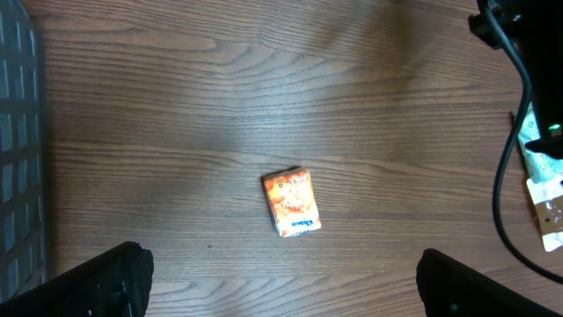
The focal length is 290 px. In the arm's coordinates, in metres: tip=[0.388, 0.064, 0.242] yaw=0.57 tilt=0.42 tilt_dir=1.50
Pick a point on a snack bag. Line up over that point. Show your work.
Snack bag: at (288, 185)
Spot straight below the gripper: (227, 161)
Gap right in the image ≈ 0.065 m
Gap up in the image ≈ -0.025 m
Image right, in the arm's axes = (cos(yaw), sin(yaw)) = (cos(0.57), sin(0.57)) = (0.842, 0.540)
Image up, in the arm's axes = (-sin(yaw), cos(yaw)) = (-0.540, 0.842)
Move = gap right × image right + gap up × image up = 0.065 × (0.842, 0.540) + (-0.025) × (-0.540, 0.842) = (0.068, 0.014) m
New position = tip + move = (0.388, 0.064) + (0.068, 0.014) = (0.456, 0.078) m
Distance to move = √(0.068² + 0.014²) = 0.069 m
Lined up before the move (within 0.02 m)? 0.069 ≥ 0.02, so no
